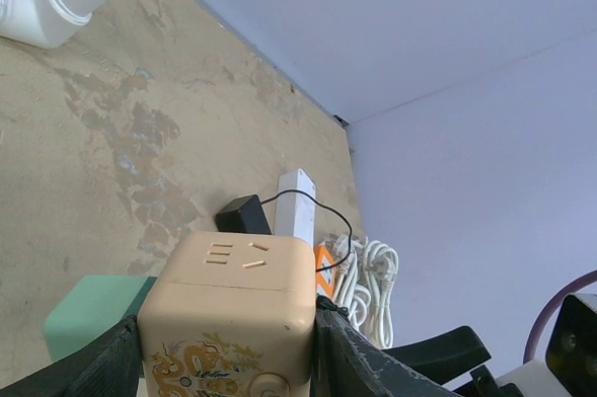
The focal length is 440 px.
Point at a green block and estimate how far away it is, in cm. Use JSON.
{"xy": [103, 299], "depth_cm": 15.4}
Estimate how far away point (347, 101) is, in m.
0.849
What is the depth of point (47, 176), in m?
0.300
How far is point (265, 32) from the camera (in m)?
0.630
